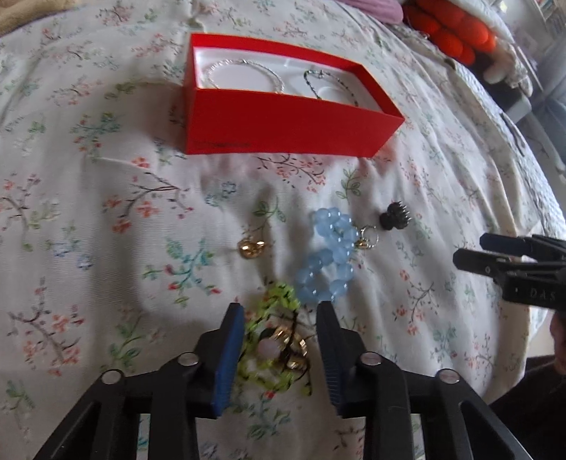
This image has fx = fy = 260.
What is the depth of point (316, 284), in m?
0.163
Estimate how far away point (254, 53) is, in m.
0.188
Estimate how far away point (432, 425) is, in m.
0.051
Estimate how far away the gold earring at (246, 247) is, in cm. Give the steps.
True size ≈ 1.6 cm
Edge pixels: (237, 246), (263, 251)
Size in the image = sqrt((263 - 237)^2 + (251 - 246)^2) = 26 px
Depth = focal length * true size / size in the image = 260 * 1.6 / 26 = 16.0 cm
